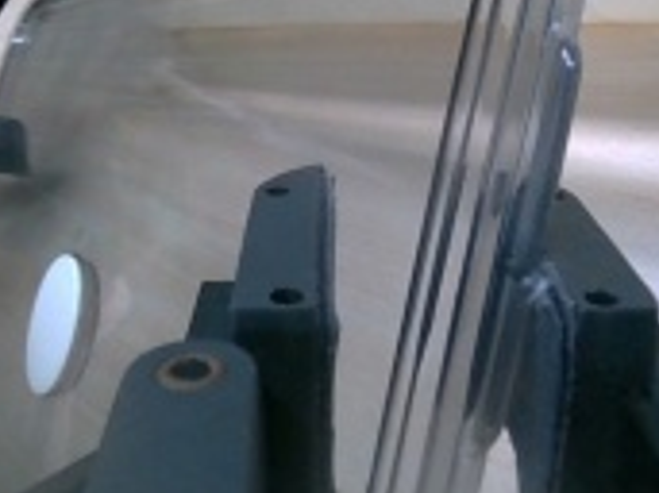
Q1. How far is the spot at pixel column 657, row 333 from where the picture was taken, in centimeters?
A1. Roughly 7.4 centimeters

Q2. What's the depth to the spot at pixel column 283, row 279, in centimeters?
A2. Roughly 8.1 centimeters

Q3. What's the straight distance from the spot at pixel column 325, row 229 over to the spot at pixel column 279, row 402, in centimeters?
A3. Roughly 2.1 centimeters

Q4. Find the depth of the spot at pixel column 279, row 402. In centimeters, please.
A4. Roughly 7.9 centimeters

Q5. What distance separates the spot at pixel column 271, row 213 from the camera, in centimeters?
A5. Roughly 9.5 centimeters

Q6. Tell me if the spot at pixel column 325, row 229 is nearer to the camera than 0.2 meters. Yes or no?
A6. Yes

